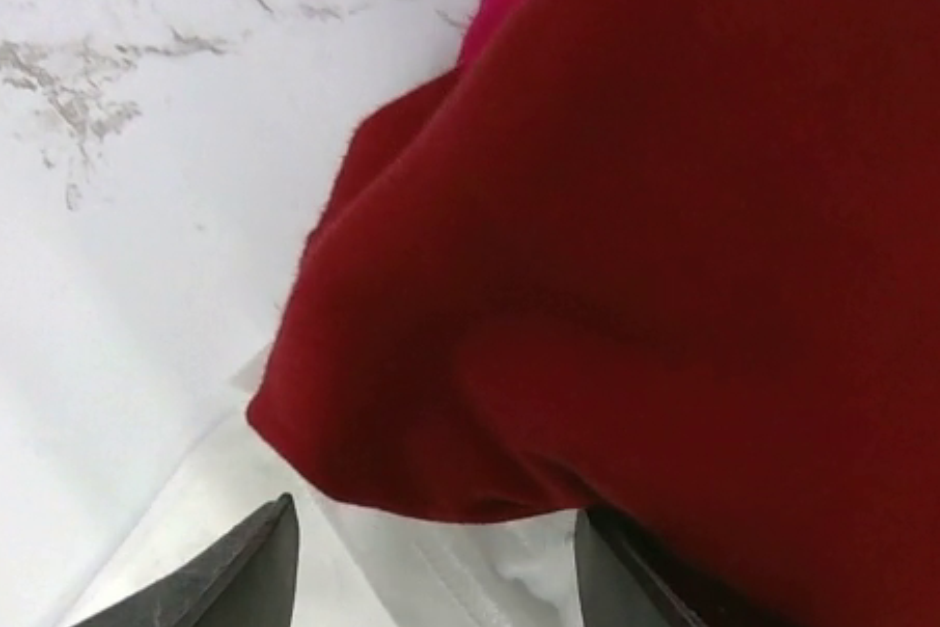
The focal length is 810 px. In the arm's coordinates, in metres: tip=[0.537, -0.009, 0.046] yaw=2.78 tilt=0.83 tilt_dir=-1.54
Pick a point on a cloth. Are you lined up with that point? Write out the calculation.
Cloth: pixel (731, 262)
Spot straight below the gripper: (433, 524)
Gap right in the image: about 0.051 m
Gap up in the image: about 0.044 m
Image right, in the arm's axes = (cos(yaw), sin(yaw)) = (cos(2.78), sin(2.78)) = (-0.935, 0.354)
Image up, in the arm's axes = (-sin(yaw), cos(yaw)) = (-0.354, -0.935)
Move = gap right * image right + gap up * image up = 0.051 * (-0.935, 0.354) + 0.044 * (-0.354, -0.935) = (-0.063, -0.023) m
Target = tip + move = (0.537, -0.009) + (-0.063, -0.023) = (0.474, -0.032) m
Distance to move = sqrt((-0.063)^2 + (-0.023)^2) = 0.067 m
Lined up (within 0.02 m)? 0.067 >= 0.02, so no
